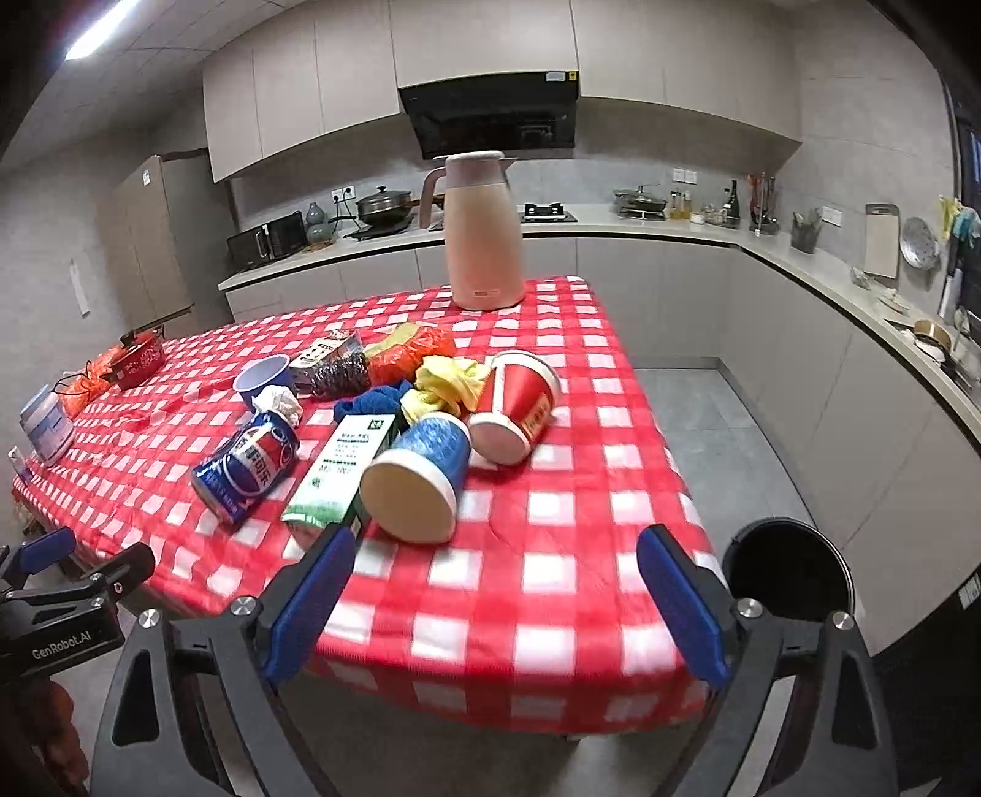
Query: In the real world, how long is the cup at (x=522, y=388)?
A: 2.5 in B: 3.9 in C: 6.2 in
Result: B
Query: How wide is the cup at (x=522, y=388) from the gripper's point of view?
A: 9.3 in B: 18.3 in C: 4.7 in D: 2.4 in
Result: D
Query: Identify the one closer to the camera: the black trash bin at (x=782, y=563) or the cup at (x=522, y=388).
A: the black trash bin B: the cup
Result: B
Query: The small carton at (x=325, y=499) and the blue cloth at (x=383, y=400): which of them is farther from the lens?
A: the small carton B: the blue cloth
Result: B
